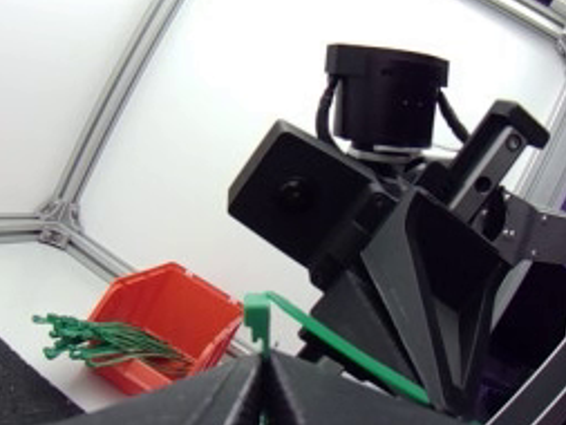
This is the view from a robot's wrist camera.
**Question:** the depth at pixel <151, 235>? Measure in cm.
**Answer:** 89

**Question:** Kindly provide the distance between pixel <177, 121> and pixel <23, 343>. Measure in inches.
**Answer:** 19

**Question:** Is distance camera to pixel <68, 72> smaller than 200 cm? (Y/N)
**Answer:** Y

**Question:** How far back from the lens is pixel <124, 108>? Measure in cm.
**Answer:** 90

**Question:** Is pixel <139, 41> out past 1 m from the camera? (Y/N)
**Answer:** N

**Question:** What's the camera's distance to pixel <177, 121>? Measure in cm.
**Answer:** 88

